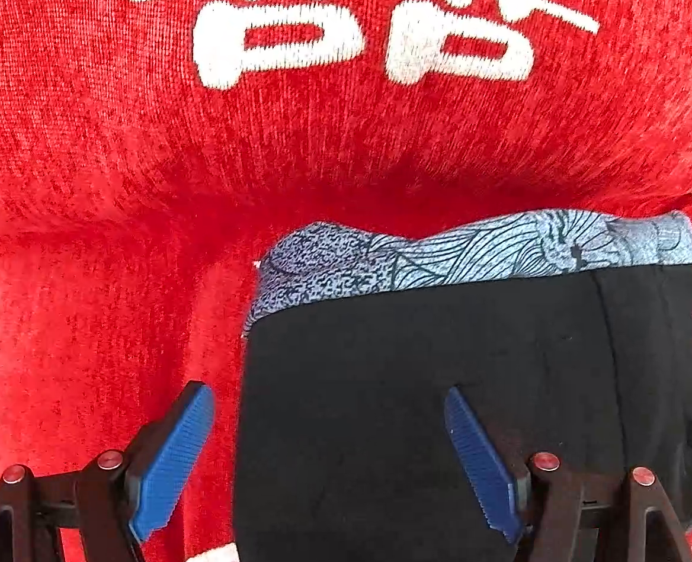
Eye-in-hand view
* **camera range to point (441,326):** 18.2 cm.
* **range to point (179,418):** 9.2 cm.
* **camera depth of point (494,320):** 18.3 cm.
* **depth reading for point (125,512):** 5.7 cm.
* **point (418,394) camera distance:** 16.9 cm.
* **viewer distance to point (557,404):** 16.5 cm.
